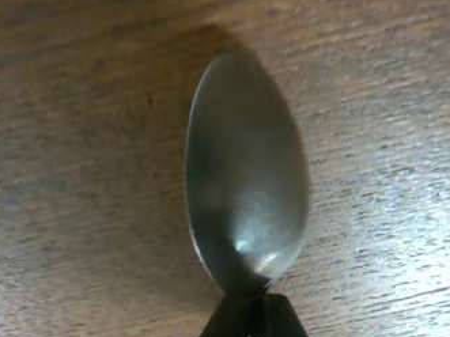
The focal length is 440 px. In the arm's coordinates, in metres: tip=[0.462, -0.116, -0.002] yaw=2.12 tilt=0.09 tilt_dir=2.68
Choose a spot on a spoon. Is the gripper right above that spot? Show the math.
Spoon: pixel (225, 200)
Where the gripper would land: (247, 296)
Error right in the picture ≈ -0.005 m
Error up in the picture ≈ 0.028 m
Picture right, in the arm's axes = (cos(yaw), sin(yaw)) = (cos(2.12), sin(2.12)) = (-0.522, 0.853)
Picture up, in the arm's axes = (-sin(yaw), cos(yaw)) = (-0.853, -0.522)
Move = error right × picture right + error up × picture up = -0.005 × (-0.522, 0.853) + 0.028 × (-0.853, -0.522) = (-0.021, -0.019) m
New position = tip + move = (0.462, -0.116) + (-0.021, -0.019) = (0.441, -0.135) m
Length of the move = √((-0.021)² + (-0.019)²) = 0.028 m
Lined up (within 0.02 m)? 0.028 ≥ 0.02, so no
